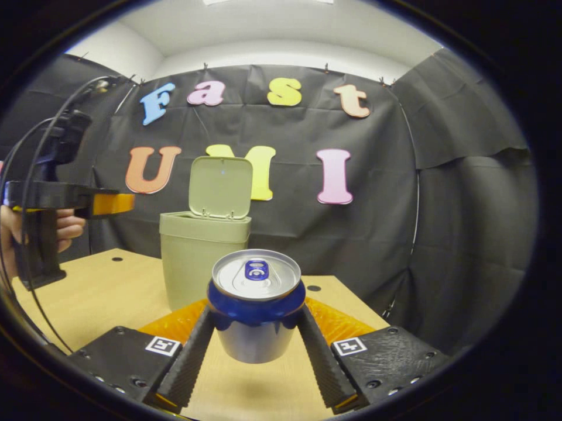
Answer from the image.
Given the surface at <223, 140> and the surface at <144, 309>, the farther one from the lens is the surface at <223, 140>.
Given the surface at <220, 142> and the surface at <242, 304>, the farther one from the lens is the surface at <220, 142>.
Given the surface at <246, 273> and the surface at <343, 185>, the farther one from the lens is the surface at <343, 185>.
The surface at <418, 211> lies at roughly 80.1 centimeters from the camera.
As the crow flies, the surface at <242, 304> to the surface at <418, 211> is 104.9 centimeters.
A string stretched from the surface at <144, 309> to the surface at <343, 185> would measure 93.9 centimeters.
